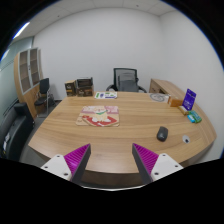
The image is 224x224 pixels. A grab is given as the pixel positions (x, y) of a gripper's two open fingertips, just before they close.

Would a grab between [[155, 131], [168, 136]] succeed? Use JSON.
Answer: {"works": true}

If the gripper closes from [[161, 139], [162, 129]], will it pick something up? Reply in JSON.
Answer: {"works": false, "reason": "too_narrow"}

